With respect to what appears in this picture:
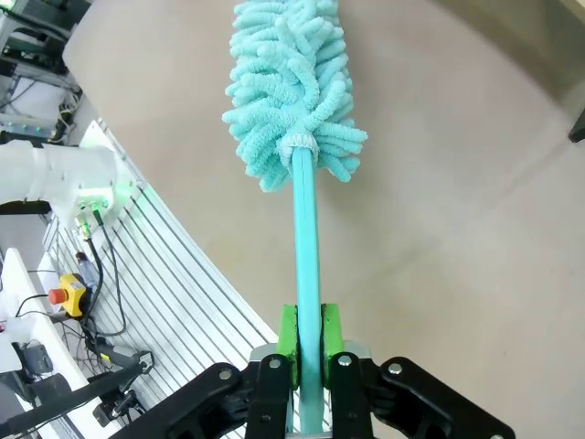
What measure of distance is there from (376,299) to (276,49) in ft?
0.89

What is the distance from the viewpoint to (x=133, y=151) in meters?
0.44

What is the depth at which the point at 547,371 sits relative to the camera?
26.8cm

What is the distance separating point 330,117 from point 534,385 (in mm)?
374

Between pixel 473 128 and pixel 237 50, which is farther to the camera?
pixel 473 128

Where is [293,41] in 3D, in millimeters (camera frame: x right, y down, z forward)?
(1, -89, 141)

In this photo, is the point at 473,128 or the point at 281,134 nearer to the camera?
the point at 281,134

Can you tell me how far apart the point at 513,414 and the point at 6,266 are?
1147 millimetres

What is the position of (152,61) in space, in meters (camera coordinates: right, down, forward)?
(-0.210, -0.249, 0.425)

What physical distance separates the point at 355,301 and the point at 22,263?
0.86m

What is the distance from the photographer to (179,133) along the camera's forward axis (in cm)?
40.9

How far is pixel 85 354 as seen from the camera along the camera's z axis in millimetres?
689

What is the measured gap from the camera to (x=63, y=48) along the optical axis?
4.698 ft

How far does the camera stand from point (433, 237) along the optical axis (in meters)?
0.31

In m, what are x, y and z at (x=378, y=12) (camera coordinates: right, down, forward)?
(0.102, -0.248, 0.316)

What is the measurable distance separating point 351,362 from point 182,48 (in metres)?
0.46

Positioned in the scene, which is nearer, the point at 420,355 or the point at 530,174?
the point at 530,174

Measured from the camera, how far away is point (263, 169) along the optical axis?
0.506 feet

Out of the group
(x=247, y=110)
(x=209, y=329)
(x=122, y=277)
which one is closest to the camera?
(x=247, y=110)

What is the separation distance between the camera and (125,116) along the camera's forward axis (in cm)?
44.4

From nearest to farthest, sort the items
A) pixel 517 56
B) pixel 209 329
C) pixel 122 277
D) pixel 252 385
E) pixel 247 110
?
pixel 252 385, pixel 247 110, pixel 517 56, pixel 209 329, pixel 122 277

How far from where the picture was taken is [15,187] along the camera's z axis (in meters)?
0.41

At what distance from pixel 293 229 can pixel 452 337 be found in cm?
21.2
